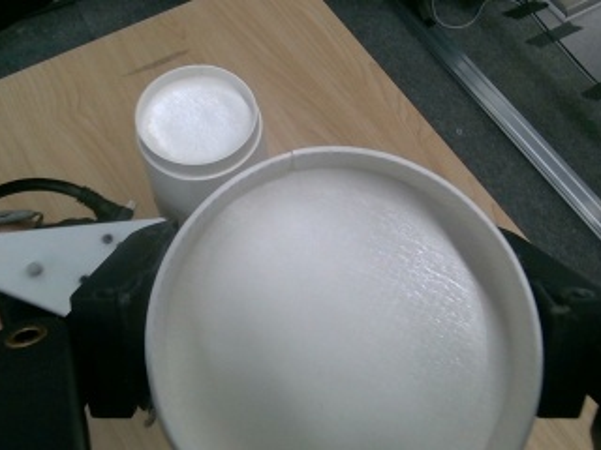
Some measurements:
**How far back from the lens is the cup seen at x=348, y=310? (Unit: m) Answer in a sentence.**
The cup seen at x=348, y=310 sits 0.076 m from the camera.

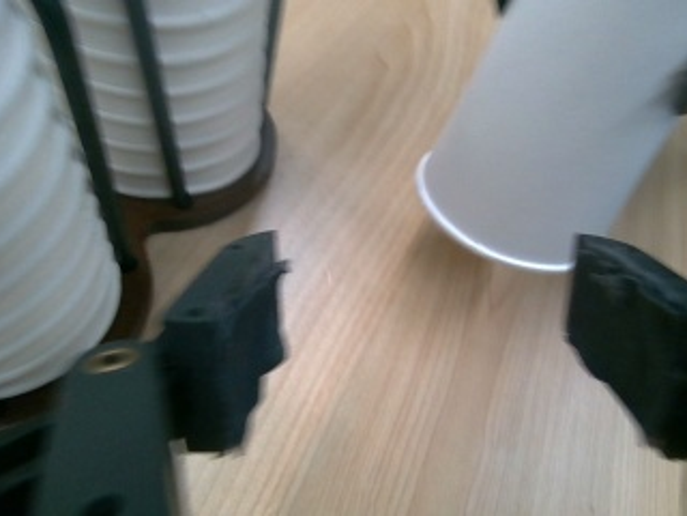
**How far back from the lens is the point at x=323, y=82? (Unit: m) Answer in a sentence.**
The point at x=323, y=82 sits 0.297 m from the camera.

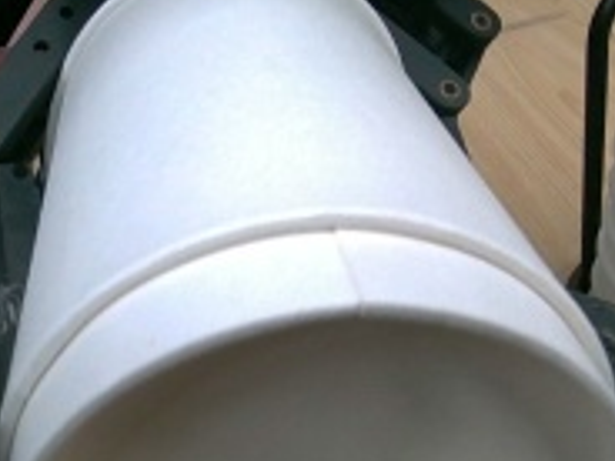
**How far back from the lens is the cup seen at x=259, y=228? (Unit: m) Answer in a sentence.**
The cup seen at x=259, y=228 sits 0.062 m from the camera.

